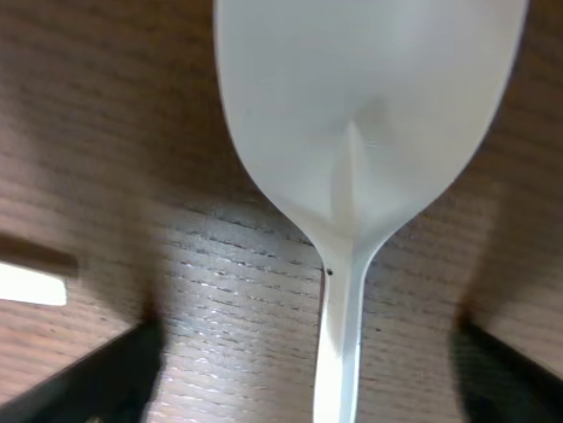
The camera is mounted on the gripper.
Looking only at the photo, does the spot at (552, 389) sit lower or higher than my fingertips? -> Lower.
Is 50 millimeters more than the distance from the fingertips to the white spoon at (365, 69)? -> No.
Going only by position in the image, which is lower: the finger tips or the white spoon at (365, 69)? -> The finger tips.
